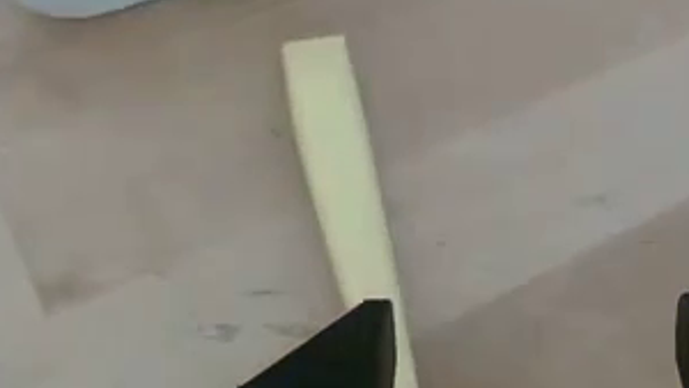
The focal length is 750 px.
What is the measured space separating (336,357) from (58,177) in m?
0.136

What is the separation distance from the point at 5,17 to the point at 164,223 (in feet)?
0.222

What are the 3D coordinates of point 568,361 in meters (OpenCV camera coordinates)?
(0.061, 0.046, 0.196)

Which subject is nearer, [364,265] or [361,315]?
[361,315]

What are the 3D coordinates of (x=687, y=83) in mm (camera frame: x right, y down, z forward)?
(103, -33, 209)

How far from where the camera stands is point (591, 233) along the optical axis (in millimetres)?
202

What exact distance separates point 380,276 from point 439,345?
0.025m

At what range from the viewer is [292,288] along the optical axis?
197 millimetres

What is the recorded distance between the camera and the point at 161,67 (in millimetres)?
205

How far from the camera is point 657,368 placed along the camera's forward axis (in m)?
0.196

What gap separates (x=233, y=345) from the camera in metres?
0.195

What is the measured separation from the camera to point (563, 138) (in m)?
0.206

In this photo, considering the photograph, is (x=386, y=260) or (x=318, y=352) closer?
(x=318, y=352)

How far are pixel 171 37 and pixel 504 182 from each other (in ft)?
0.321

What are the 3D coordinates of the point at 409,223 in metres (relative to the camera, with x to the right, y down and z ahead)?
(0.018, 0.008, 0.201)

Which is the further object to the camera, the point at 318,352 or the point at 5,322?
the point at 5,322

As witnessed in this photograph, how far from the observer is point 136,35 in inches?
8.14

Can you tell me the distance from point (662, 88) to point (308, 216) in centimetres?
11.0

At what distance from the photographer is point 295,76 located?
19.3 centimetres

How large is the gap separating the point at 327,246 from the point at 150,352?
50mm

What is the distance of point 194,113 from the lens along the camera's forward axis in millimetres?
204
